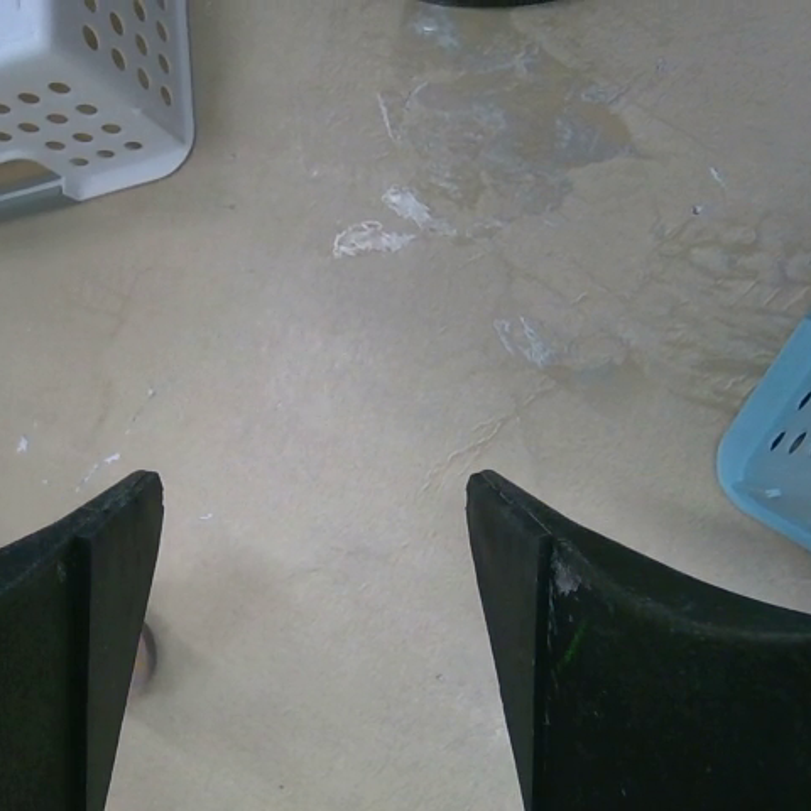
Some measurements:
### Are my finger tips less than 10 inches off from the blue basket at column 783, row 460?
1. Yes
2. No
1

